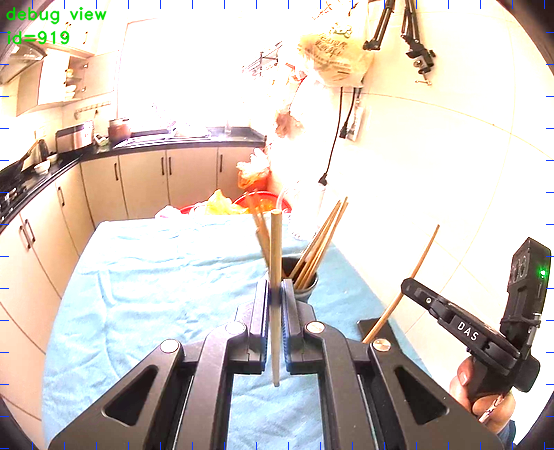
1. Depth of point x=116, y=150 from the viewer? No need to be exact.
109 cm
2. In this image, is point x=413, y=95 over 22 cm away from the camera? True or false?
true
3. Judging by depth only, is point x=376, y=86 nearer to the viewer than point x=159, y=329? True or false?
false
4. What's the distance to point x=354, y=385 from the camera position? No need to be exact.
5 cm
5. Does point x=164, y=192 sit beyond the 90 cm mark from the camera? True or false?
true
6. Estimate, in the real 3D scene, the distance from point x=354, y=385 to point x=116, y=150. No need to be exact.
165 cm
